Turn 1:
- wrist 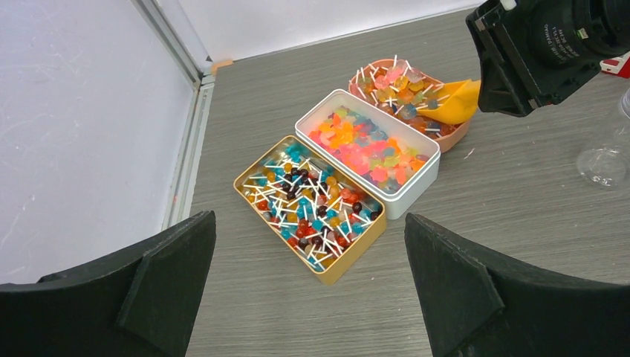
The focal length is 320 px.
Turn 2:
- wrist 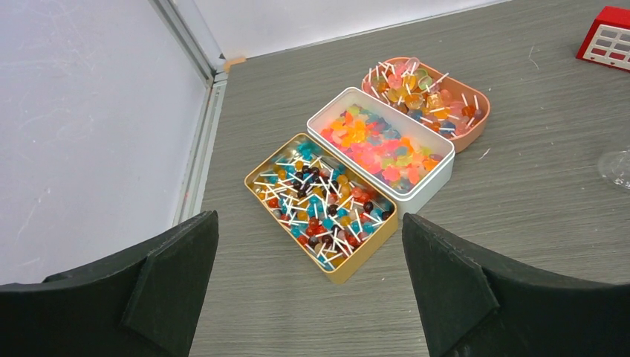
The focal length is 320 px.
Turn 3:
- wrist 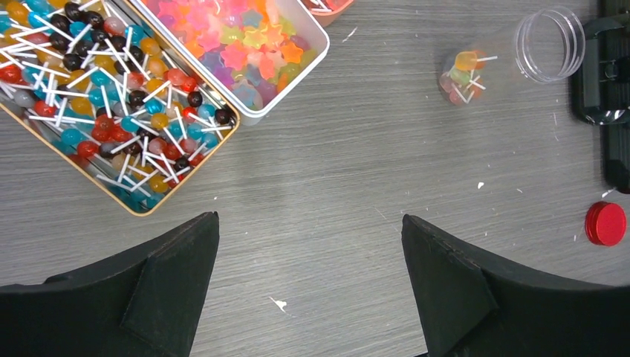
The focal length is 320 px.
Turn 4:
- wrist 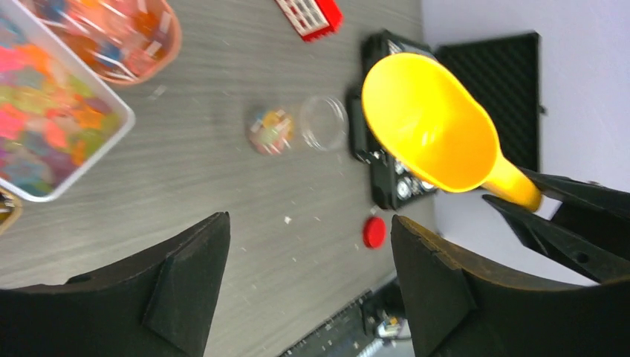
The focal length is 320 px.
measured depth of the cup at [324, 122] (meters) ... 0.369
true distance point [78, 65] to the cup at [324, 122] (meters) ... 0.231
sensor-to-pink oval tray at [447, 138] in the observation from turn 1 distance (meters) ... 0.421
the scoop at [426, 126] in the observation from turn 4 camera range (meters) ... 0.227
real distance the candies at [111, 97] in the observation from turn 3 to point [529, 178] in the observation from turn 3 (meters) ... 0.488
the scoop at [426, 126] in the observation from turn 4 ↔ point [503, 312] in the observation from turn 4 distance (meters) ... 0.183
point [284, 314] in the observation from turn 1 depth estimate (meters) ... 0.389
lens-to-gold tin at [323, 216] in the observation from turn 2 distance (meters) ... 0.431
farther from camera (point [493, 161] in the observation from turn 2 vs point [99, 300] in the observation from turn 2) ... point [493, 161] in the observation from turn 2
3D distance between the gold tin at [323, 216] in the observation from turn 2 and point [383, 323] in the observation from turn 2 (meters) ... 0.150
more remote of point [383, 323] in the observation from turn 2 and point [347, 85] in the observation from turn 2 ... point [347, 85] in the observation from turn 2
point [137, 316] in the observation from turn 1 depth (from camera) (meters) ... 0.084
